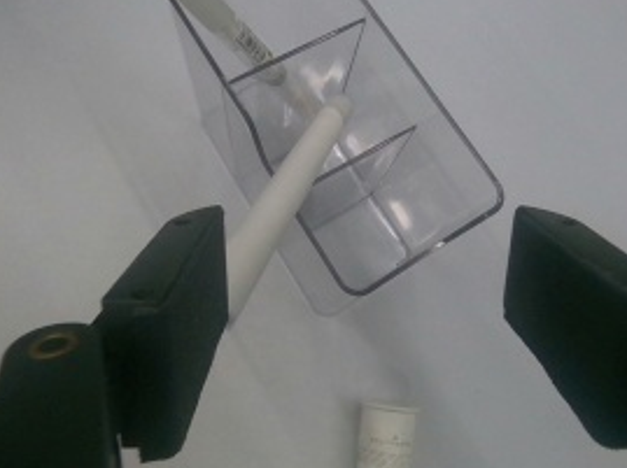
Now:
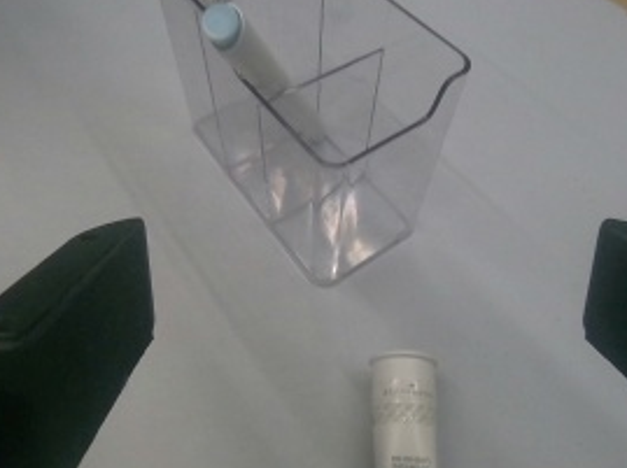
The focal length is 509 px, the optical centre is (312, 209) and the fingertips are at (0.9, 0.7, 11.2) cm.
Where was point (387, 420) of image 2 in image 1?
[371, 463]
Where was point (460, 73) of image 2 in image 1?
[488, 212]
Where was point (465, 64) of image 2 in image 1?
[494, 199]
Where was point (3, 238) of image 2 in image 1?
[11, 237]
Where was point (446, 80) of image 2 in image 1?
[473, 218]
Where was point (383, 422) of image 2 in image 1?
[367, 463]
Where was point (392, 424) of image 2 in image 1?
out of view
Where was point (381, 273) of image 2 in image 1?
[380, 303]
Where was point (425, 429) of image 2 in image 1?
out of view
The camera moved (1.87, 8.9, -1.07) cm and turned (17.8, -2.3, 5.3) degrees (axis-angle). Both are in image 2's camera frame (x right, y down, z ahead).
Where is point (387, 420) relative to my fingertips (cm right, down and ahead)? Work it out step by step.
In image 1: (371, 463)
Lens distortion: small
Corrected for the turn = (371, 463) rotated by (-17.8, 2.3, -5.3) degrees = (447, 699)
Disparity in y = 699 − 420 = 279 px
Pixels from centre = 699 − 209 = 490 px
Depth = (focal length × move down − pixels from centre × move ahead) ÷ disparity = (509 × 8.9 − 490 × (-1.07)) ÷ 279 = (4530.1 − (-524.3)) ÷ 279 = 5054.4 ÷ 279 = 18.1 cm
Right of the camera = (x − centre x) × depth ÷ focal length = (387 − 312) × 18.1 ÷ 509 = 2.7 cm
Down from the camera = (y − centre y) × depth ÷ focal length = (420 − 209) × 18.1 ÷ 509 = 7.5 cm
Offset = (right, down, depth) − fingertips = (2.7, 7.5, 18.1) − (0.9, 0.7, 11.2) = (1.8, 6.8, 6.9) cm
Between the fingers? no
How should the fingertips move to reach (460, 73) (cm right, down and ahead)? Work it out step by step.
In image 1: (488, 212)
Lens distortion: small
Corrected for the turn = (488, 212) rotated by (-17.8, 2.3, -5.3) degrees = (527, 358)
Disparity in y = 358 − 73 = 285 px
Pixels from centre = 358 − 209 = 149 px
Depth = (focal length × move down − pixels from centre × move ahead) ÷ disparity = (509 × 8.9 − 149 × (-1.07)) ÷ 285 = (4530.1 − (-159.43)) ÷ 285 = 4689.53 ÷ 285 = 16.5 cm
Right of the camera = (x − centre x) × depth ÷ focal length = (460 − 312) × 16.5 ÷ 509 = 4.8 cm
Down from the camera = (y − centre y) × depth ÷ focal length = (73 − 209) × 16.5 ÷ 509 = -4.4 cm
Offset = (right, down, depth) − fingertips = (4.8, -4.4, 16.5) − (0.9, 0.7, 11.2) = (3.9, -5.1, 5.3) cm
Between the fingers? no
